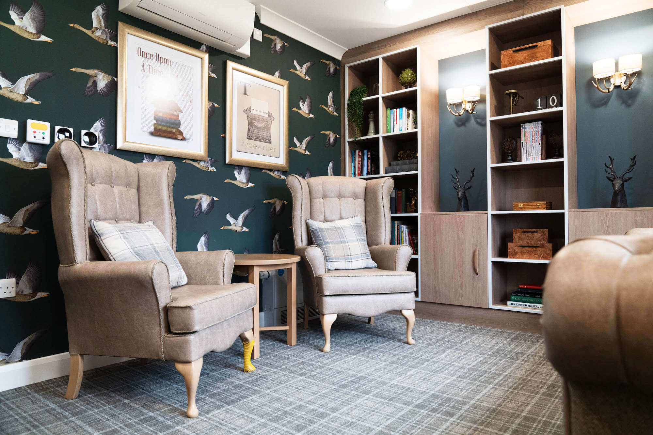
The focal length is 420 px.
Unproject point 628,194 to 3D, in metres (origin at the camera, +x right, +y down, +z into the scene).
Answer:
(2.20, -0.17, 3.07)

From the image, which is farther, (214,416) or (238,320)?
(238,320)

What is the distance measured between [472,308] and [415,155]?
1.51 metres

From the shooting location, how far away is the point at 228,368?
91.8 inches

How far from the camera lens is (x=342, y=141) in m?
4.32

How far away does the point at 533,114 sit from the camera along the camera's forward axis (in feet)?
10.5

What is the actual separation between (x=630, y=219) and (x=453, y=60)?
6.92 ft

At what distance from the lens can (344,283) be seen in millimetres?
2691

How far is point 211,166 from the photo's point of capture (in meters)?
3.12

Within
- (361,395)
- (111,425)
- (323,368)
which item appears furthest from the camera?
(323,368)

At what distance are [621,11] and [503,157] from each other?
4.27 ft

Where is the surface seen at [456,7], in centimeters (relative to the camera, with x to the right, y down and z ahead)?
(106, -171, 343)

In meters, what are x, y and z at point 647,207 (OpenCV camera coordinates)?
(2.16, -0.07, 2.83)

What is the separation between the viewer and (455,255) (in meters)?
3.46

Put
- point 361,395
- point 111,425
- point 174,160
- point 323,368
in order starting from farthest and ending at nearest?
point 174,160
point 323,368
point 361,395
point 111,425

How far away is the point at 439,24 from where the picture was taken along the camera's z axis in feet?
12.1

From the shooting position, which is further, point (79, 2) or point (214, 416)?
point (79, 2)

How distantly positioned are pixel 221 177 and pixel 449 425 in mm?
2289

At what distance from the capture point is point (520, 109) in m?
3.60

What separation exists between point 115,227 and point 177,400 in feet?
2.85

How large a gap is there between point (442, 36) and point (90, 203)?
3094 millimetres

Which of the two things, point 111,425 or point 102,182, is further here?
point 102,182

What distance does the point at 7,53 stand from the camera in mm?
2129
